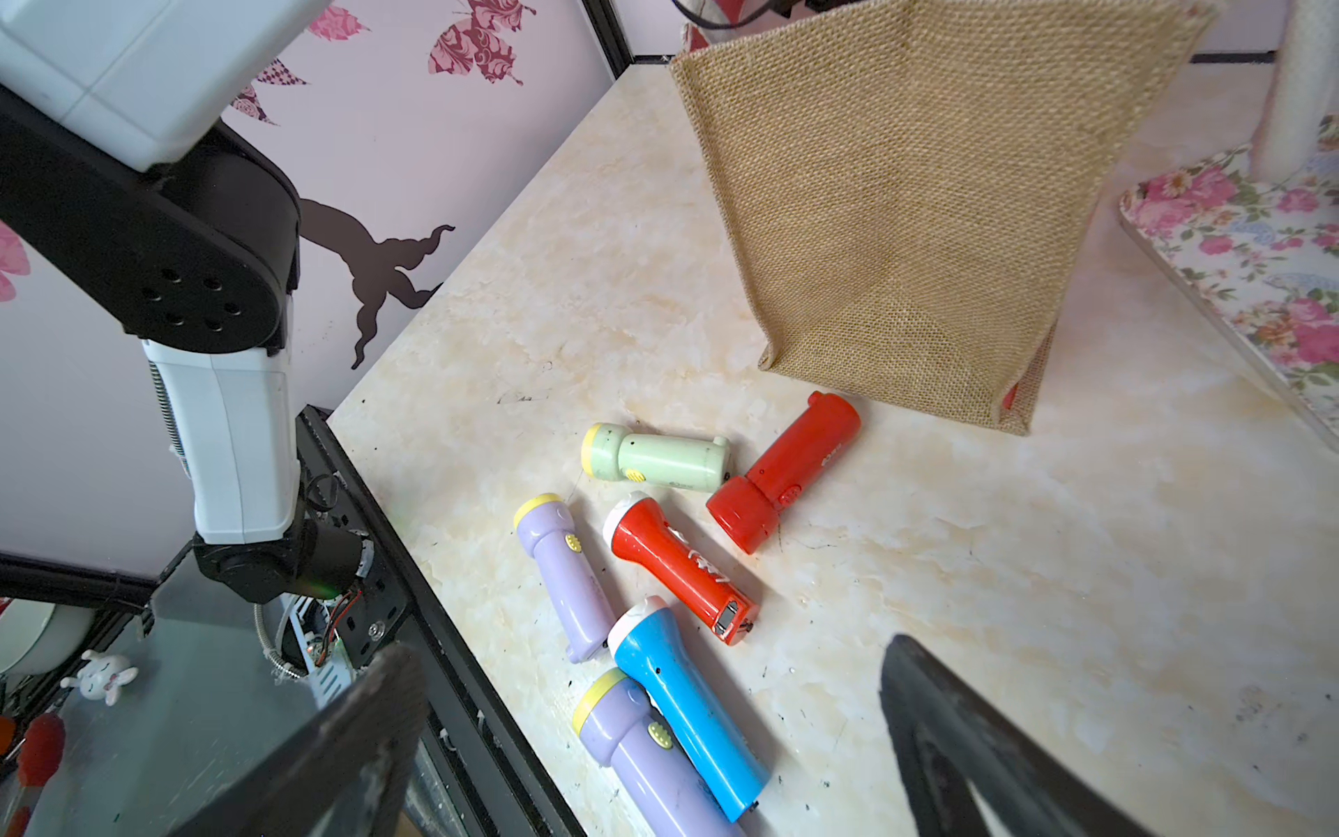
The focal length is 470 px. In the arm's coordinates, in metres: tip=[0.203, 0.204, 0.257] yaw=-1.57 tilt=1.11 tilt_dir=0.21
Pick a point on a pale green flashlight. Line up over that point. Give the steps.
Pale green flashlight: pixel (621, 455)
Where the gripper would land: (812, 727)
Offset right in the image ~ -0.114 m
Offset up in the image ~ 0.172 m
Image right, in the arm's axes = (cos(yaw), sin(yaw)) = (cos(-1.57), sin(-1.57)) = (0.001, -1.000)
Image up, in the arm's axes = (-sin(yaw), cos(yaw)) = (1.000, 0.001)
Move = offset right * image right + offset up * image up = -0.114 * (0.001, -1.000) + 0.172 * (1.000, 0.001) = (0.172, 0.114) m
Target = tip + move = (0.203, 0.204) + (0.172, 0.114) = (0.375, 0.318) m
Length of the move = sqrt(0.172**2 + 0.114**2) = 0.206 m
Lined up before the move (within 0.02 m)? 0.206 >= 0.02, so no
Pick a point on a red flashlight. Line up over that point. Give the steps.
Red flashlight: pixel (746, 503)
Where the gripper would land: (812, 727)
Offset right in the image ~ -0.016 m
Offset up in the image ~ 0.118 m
Image right, in the arm's axes = (cos(yaw), sin(yaw)) = (cos(-1.57), sin(-1.57)) = (0.001, -1.000)
Image up, in the arm's axes = (-sin(yaw), cos(yaw)) = (1.000, 0.001)
Move = offset right * image right + offset up * image up = -0.016 * (0.001, -1.000) + 0.118 * (1.000, 0.001) = (0.118, 0.016) m
Target = tip + move = (0.203, 0.204) + (0.118, 0.016) = (0.321, 0.220) m
Length of the move = sqrt(0.118**2 + 0.016**2) = 0.119 m
Lined up before the move (within 0.02 m)? 0.119 >= 0.02, so no
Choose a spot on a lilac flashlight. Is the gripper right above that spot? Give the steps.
Lilac flashlight: pixel (546, 530)
Where the gripper would land: (812, 727)
Offset right in the image ~ -0.178 m
Offset up in the image ~ 0.122 m
Image right, in the arm's axes = (cos(yaw), sin(yaw)) = (cos(-1.57), sin(-1.57)) = (0.001, -1.000)
Image up, in the arm's axes = (-sin(yaw), cos(yaw)) = (1.000, 0.001)
Move = offset right * image right + offset up * image up = -0.178 * (0.001, -1.000) + 0.122 * (1.000, 0.001) = (0.122, 0.178) m
Target = tip + move = (0.203, 0.204) + (0.122, 0.178) = (0.325, 0.382) m
Length of the move = sqrt(0.122**2 + 0.178**2) = 0.216 m
Lined up (within 0.02 m)? 0.216 >= 0.02, so no
